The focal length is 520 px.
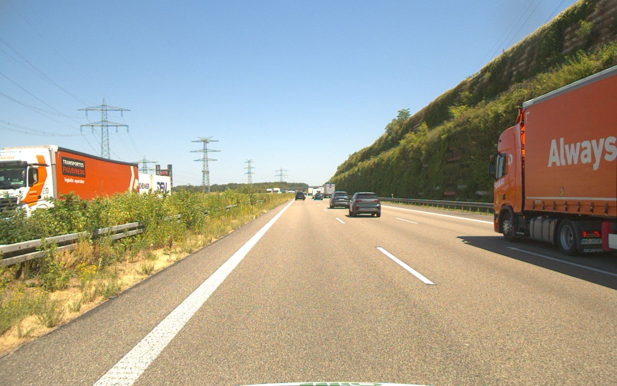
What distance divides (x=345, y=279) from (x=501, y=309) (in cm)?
299

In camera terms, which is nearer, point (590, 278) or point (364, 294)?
point (364, 294)

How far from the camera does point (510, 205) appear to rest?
654 inches

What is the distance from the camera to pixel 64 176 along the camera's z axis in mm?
26746

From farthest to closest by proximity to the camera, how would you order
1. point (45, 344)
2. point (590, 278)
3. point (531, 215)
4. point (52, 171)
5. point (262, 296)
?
1. point (52, 171)
2. point (531, 215)
3. point (590, 278)
4. point (262, 296)
5. point (45, 344)

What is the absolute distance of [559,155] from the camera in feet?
43.4

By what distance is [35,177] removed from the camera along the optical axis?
25771 millimetres

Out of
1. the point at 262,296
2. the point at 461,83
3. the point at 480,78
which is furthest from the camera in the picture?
the point at 461,83

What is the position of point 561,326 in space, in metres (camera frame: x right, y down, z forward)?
(2.87, 1.50, 6.01)

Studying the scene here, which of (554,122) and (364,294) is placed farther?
(554,122)

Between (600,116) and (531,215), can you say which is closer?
(600,116)

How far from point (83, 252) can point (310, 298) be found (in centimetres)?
464

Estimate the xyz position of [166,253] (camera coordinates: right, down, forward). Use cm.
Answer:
(-356, 147, 1259)

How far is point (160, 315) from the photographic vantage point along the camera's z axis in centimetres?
643

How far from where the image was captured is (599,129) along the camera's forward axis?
11.5 meters

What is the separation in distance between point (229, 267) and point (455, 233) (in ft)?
35.8

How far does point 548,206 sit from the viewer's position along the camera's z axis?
13872mm

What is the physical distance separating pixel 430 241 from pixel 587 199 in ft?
17.4

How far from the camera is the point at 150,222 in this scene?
13.6m

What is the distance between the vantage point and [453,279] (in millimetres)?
9279

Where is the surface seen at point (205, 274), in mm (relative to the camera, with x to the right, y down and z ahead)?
(-2025, 1502, 9700)

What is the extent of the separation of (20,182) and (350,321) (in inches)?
847

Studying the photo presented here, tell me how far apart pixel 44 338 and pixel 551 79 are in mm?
38384
